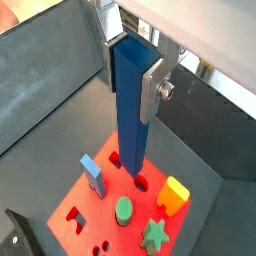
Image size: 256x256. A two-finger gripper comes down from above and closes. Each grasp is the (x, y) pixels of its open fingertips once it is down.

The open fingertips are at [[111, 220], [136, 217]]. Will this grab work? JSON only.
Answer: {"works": true}

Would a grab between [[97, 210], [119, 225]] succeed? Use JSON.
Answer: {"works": false, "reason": "finger_hits_object"}

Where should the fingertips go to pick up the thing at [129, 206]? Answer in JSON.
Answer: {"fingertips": [[110, 212], [136, 213]]}

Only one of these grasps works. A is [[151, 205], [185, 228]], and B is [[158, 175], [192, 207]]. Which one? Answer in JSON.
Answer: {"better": "B", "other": "misses"}

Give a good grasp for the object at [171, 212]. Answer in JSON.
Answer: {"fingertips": [[157, 185], [189, 204]]}

